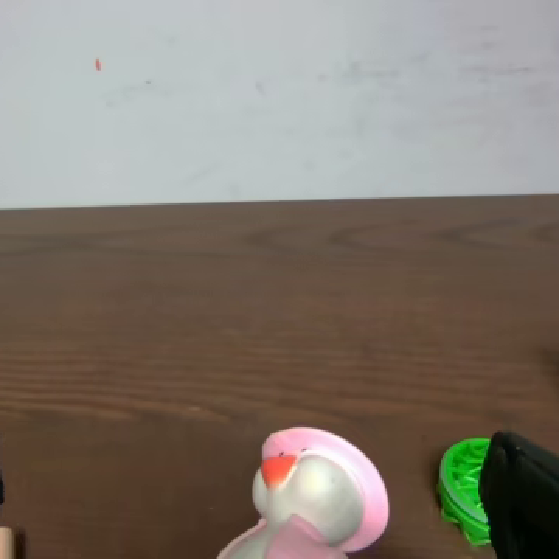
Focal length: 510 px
In an image editor, if I drag the gripper horizontally until it overlaps the green disc @ (x=463, y=489), which direction, left or right, do I drag?
right
If the image were mirrored left-to-right, which side would the pink hat @ (x=370, y=494) be on relative to the green disc @ (x=463, y=489), left or right?
right
If you stood beside the camera facing the same way as the lens, which side is the pink hat @ (x=370, y=494) on, right or left?
right
